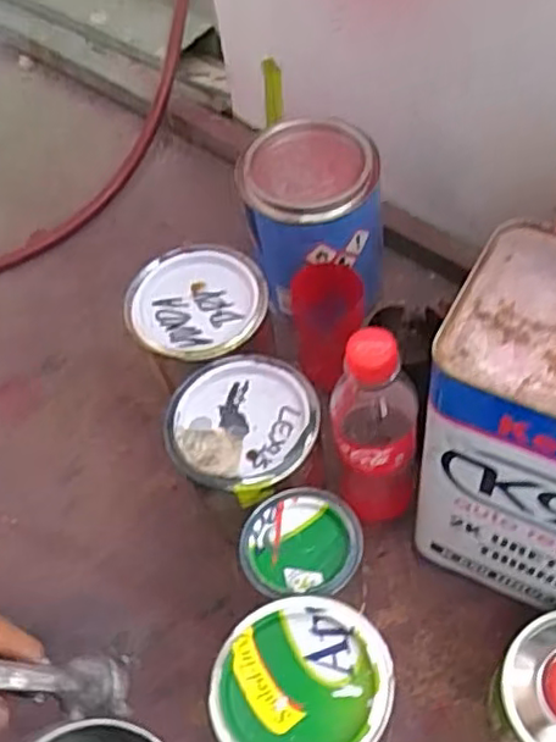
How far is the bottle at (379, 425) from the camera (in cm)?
50.6
